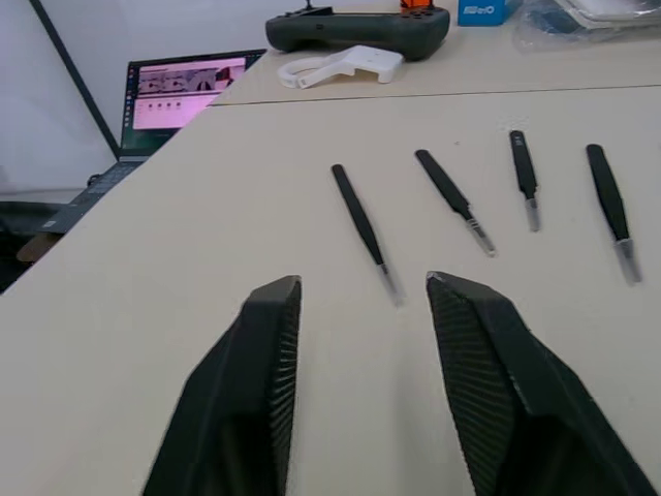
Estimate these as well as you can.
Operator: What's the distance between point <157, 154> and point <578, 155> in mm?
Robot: It comes to 319 millimeters.
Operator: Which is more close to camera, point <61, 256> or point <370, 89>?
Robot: Should be point <61, 256>.
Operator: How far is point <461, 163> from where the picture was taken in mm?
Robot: Point <461, 163> sits about 258 millimeters away.
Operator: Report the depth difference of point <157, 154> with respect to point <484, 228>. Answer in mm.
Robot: Just about 142 millimeters.
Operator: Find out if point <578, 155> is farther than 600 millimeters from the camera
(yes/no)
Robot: no
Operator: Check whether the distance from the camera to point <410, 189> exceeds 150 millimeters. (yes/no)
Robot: yes
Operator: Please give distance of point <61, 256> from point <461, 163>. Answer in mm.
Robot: Estimated: 257 millimeters.
